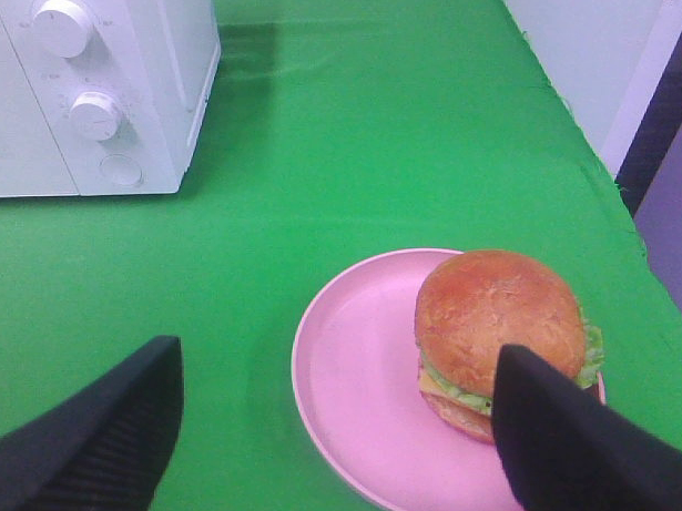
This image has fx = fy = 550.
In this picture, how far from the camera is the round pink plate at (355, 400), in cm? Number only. 38.3
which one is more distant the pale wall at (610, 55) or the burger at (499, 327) pale wall
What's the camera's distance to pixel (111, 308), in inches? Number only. 17.9
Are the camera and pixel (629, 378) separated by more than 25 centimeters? yes
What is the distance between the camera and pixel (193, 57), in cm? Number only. 59.3
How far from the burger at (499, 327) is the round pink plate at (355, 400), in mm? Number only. 118
